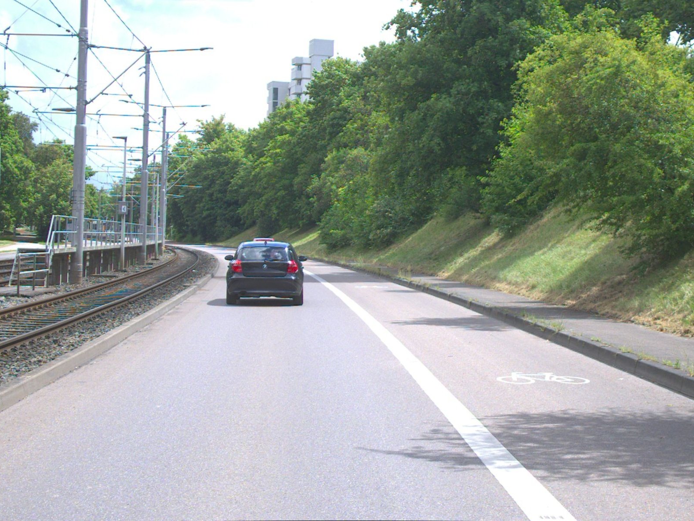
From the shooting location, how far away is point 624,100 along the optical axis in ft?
85.4

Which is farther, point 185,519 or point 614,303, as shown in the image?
point 614,303

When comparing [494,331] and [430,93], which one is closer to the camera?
[494,331]

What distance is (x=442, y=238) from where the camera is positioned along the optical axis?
226ft

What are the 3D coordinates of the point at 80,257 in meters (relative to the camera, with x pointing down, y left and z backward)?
(-0.08, 8.19, -45.60)

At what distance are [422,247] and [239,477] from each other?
62155mm

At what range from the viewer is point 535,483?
9.44 m

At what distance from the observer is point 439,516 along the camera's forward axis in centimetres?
834

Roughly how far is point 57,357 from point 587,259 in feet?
65.2

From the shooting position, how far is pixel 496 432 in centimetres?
1196

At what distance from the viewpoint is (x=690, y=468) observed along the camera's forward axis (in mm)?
10060

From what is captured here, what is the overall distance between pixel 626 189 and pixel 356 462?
1824 cm

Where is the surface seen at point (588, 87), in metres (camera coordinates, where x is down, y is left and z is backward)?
(-3.18, -4.45, -27.44)

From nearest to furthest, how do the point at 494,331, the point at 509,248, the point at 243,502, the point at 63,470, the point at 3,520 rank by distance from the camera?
the point at 3,520 < the point at 243,502 < the point at 63,470 < the point at 494,331 < the point at 509,248

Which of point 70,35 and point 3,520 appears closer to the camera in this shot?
point 3,520

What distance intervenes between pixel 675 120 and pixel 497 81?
97.3 feet

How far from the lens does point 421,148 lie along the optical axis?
2215 inches

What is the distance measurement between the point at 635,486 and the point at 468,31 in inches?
1955

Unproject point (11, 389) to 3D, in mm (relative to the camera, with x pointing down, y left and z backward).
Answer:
(1169, 3061, -13556)

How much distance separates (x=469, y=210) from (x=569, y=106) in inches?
1671

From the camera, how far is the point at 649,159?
26268mm

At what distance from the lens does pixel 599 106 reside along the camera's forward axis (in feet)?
88.6

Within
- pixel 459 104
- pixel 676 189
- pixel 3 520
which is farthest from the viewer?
pixel 459 104
